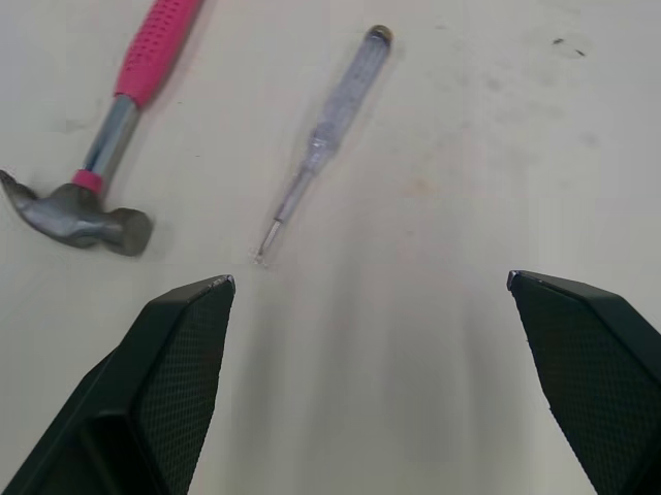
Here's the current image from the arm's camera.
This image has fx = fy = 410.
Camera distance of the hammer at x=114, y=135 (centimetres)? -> About 18.8 centimetres
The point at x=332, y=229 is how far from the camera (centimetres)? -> About 16.4 centimetres
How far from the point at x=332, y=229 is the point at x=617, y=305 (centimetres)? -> About 10.8 centimetres
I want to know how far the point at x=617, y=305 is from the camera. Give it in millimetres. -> About 71 millimetres
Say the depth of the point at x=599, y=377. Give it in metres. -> About 0.068 metres
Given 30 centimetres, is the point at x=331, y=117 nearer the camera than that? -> Yes
